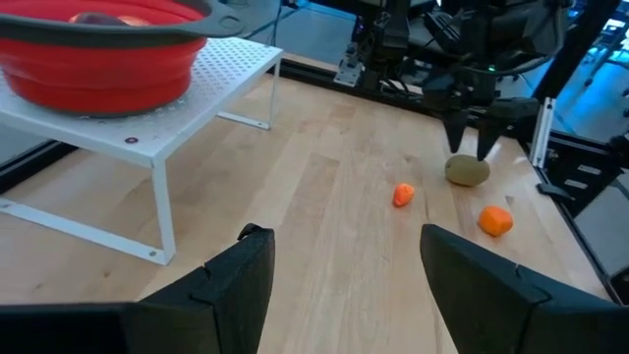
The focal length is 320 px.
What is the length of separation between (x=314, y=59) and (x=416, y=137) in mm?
407

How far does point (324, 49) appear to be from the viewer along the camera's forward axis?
138.44 inches

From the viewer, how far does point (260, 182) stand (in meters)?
0.446

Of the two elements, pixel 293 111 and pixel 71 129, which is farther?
pixel 293 111

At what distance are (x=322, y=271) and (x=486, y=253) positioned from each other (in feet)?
0.920

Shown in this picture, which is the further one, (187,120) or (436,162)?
(436,162)

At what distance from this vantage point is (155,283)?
0.989 feet

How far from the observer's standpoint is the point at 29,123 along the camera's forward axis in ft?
0.790

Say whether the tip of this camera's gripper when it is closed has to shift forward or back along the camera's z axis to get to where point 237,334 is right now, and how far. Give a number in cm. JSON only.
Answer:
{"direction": "back", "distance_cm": 3.8}

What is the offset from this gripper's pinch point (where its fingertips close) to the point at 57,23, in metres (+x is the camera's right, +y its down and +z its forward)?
(-0.162, -0.111, 0.075)

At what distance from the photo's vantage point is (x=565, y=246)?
45.4 cm

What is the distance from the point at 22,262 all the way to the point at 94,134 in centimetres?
16.3

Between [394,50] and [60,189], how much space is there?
0.640 meters

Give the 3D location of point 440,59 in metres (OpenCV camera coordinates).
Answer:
(0.401, -0.392, 1.027)

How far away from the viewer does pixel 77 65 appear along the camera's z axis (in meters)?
0.207

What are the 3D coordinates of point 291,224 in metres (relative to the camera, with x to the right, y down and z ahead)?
(-0.032, 0.055, 0.394)

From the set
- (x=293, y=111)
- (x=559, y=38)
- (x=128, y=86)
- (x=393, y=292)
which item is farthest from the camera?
(x=293, y=111)

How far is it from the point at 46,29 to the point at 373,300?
1.106ft

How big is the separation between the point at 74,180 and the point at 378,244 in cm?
38.2

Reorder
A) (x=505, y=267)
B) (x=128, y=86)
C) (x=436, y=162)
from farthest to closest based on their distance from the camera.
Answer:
(x=436, y=162), (x=128, y=86), (x=505, y=267)

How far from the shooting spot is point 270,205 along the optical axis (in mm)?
415

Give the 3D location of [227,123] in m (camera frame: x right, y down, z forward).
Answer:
(-0.155, -0.098, 0.551)

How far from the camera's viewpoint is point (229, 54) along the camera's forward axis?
42.9 centimetres

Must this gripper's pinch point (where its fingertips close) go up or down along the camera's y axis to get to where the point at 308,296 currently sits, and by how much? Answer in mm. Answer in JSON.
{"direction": "down", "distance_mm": 98}

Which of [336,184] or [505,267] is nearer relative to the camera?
[505,267]

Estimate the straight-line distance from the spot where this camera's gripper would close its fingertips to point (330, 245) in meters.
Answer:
0.276

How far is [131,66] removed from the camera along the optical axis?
22.2cm
